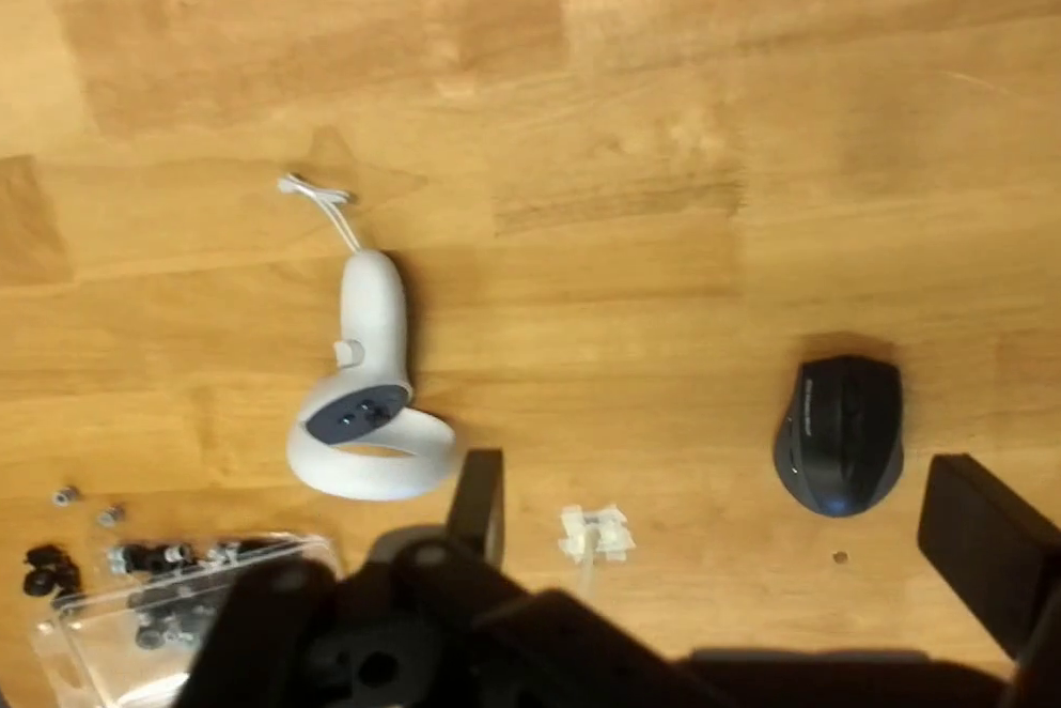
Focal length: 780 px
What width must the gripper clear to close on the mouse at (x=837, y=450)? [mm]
66 millimeters.

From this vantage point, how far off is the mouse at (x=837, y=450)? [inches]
17.0 inches.

